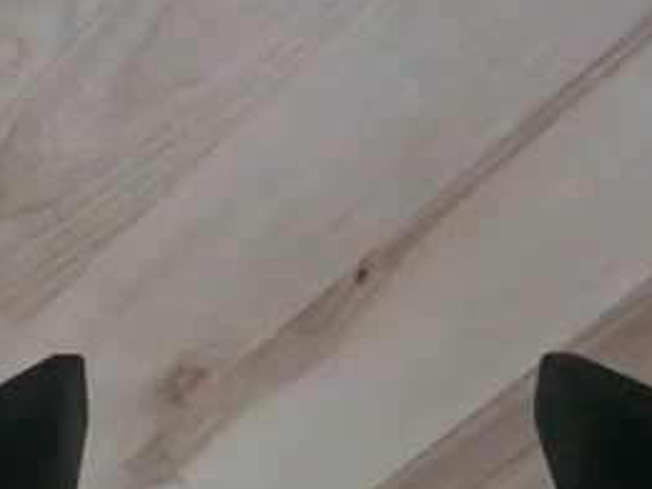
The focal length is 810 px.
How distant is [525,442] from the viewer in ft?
0.677

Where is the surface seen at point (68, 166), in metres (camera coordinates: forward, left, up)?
(0.213, 0.069, 0.021)

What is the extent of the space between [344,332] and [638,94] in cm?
8.9

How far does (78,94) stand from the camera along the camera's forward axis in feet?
0.691

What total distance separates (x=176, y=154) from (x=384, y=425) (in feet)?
0.289

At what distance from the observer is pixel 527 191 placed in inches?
7.86

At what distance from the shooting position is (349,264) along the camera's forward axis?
0.207m

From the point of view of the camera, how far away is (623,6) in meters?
0.193

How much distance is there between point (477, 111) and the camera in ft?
0.654

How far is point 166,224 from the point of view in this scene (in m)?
0.212

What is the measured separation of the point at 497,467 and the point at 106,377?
4.15 inches

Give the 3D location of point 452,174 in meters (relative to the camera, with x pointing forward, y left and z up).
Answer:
(0.201, -0.030, 0.017)

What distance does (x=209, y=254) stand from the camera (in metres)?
0.211

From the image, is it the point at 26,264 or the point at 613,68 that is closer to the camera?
the point at 613,68

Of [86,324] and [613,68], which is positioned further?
[86,324]

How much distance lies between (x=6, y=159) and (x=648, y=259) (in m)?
0.166

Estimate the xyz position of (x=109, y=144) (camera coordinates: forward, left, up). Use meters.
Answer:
(0.211, 0.058, 0.027)

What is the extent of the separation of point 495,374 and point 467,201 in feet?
0.142

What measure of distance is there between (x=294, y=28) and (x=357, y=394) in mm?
94

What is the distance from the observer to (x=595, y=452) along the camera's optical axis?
0.311 feet
